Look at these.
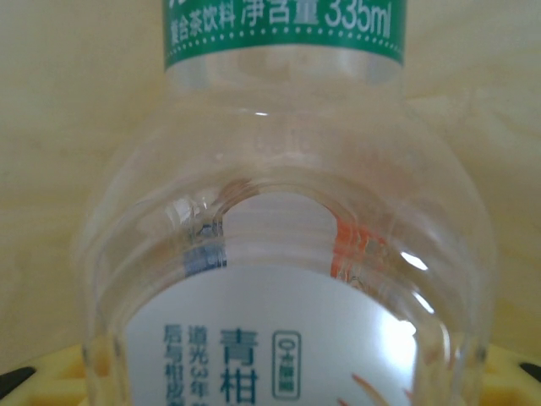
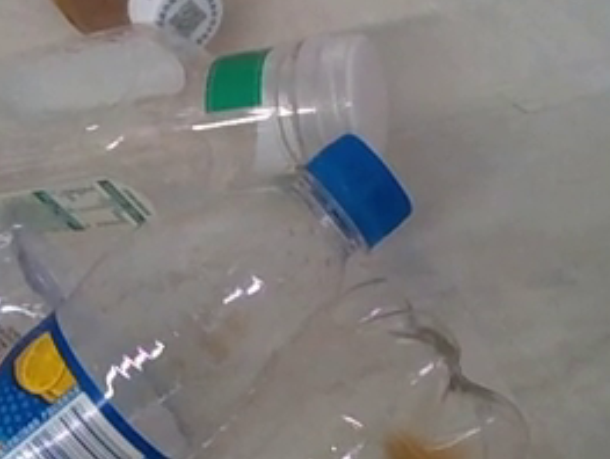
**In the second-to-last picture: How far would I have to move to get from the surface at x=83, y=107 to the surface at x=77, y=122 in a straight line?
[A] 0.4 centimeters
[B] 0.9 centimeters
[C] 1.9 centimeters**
C

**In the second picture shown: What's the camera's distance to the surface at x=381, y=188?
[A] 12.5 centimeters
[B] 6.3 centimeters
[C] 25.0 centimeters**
C

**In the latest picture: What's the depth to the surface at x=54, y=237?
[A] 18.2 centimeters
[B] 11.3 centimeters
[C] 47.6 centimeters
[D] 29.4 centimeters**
D

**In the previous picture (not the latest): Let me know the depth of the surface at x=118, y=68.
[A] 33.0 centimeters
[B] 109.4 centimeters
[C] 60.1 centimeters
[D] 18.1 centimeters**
A

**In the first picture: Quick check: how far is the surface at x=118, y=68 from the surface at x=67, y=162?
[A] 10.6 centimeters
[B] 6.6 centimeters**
A

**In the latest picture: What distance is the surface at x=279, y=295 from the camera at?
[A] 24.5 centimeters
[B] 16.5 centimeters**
A

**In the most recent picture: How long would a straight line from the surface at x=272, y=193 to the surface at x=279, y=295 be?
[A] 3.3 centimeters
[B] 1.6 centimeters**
A

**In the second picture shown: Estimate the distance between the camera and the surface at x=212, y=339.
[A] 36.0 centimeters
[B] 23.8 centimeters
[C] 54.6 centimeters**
B

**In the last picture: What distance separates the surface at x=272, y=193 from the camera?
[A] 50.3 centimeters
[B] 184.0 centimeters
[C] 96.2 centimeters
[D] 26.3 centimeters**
D

